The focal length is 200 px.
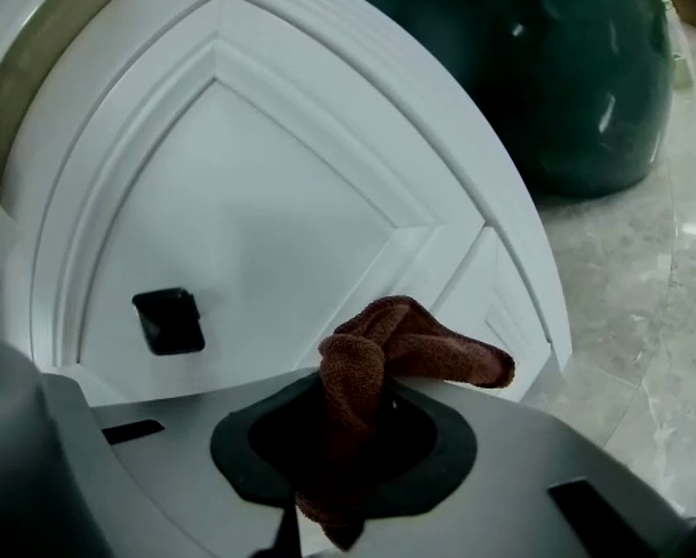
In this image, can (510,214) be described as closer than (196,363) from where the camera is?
No

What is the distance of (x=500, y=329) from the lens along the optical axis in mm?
149

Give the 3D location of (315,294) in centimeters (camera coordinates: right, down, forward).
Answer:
(-1.7, 0.8, 10.2)

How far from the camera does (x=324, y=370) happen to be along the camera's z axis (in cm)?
9.0

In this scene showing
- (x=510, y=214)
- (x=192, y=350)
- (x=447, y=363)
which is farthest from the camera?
(x=510, y=214)

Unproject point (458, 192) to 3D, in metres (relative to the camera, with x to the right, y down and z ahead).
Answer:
(0.066, -0.051, 0.106)

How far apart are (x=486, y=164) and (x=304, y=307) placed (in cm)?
14.2

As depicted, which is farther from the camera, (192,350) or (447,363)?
(447,363)

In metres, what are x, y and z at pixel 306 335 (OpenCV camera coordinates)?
(-0.022, 0.031, 0.105)

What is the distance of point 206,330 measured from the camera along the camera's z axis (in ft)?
0.293

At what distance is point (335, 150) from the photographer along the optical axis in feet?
0.275

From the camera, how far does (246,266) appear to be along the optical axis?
89 millimetres

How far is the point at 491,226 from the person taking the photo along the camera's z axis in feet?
0.391

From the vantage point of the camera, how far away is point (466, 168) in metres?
0.100

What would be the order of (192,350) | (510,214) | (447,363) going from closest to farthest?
(192,350), (447,363), (510,214)

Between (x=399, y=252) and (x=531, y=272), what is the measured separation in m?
0.137

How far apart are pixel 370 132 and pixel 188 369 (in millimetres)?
158

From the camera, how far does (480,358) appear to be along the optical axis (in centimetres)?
9.3

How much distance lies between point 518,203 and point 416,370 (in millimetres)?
140

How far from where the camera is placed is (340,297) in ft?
0.348

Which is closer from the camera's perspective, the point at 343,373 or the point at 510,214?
the point at 343,373

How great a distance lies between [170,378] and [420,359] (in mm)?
141

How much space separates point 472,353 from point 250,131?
15.6cm
